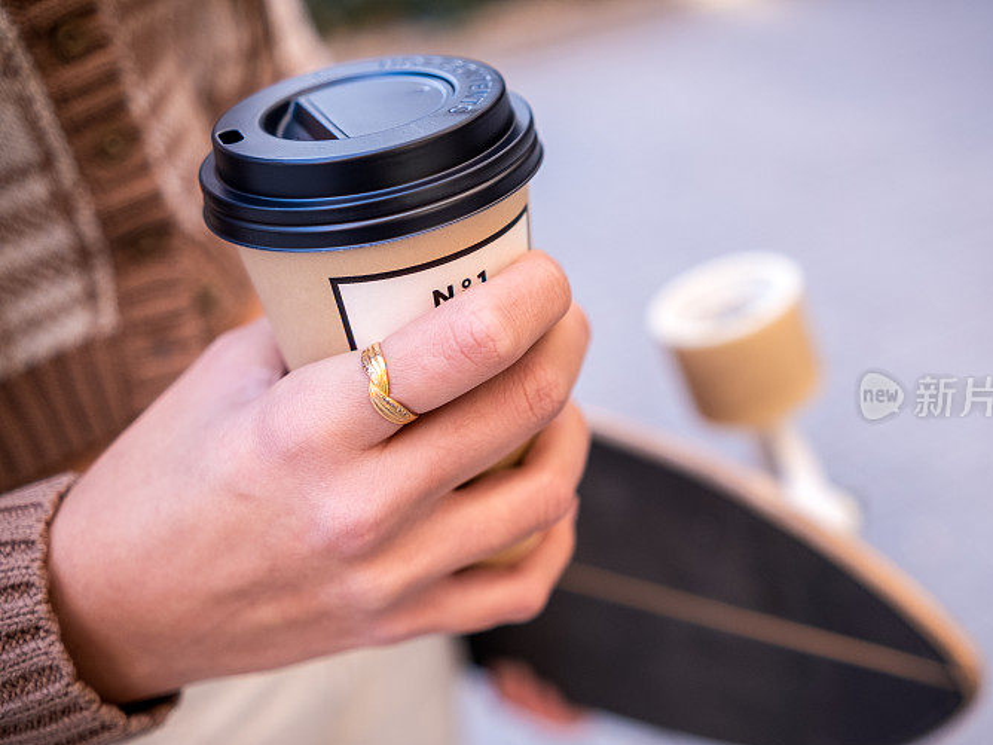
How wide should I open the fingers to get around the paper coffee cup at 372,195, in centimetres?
9.6
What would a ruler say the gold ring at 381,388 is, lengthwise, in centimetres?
1.8
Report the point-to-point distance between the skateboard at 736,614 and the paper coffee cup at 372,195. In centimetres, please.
33.7
